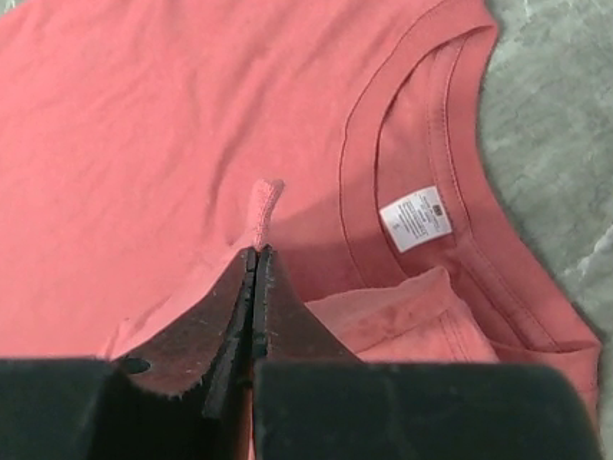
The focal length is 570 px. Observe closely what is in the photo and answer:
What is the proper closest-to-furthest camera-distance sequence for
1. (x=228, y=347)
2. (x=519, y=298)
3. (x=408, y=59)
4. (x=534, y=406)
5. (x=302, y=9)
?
(x=534, y=406)
(x=228, y=347)
(x=519, y=298)
(x=408, y=59)
(x=302, y=9)

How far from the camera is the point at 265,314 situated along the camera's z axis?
0.329 ft

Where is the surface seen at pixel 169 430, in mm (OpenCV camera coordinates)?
(-12, 17, 49)

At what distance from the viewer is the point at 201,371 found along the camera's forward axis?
74mm

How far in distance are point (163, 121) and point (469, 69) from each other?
201 mm

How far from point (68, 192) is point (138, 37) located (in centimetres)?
12.6

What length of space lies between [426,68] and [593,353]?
0.524ft

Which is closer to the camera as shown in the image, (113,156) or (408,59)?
(408,59)

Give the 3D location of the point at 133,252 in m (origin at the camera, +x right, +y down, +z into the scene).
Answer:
(-0.117, 0.015, 0.378)

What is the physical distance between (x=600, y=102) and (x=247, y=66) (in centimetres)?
20.1

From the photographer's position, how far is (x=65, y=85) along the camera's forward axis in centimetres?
42.3

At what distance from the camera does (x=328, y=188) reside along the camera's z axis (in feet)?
1.05

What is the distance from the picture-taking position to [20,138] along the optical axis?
44.1 cm

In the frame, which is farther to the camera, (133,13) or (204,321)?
(133,13)

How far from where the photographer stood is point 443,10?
29.3 cm

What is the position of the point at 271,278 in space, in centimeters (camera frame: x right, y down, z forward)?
(-0.8, 1.0, 12.2)

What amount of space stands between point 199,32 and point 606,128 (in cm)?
25.2

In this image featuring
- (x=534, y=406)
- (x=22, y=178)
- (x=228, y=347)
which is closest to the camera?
(x=534, y=406)

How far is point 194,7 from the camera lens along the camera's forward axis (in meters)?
0.38

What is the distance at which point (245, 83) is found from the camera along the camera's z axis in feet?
1.15

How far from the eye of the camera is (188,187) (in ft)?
1.19

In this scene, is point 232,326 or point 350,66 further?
point 350,66

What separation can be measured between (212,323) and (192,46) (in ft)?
1.04
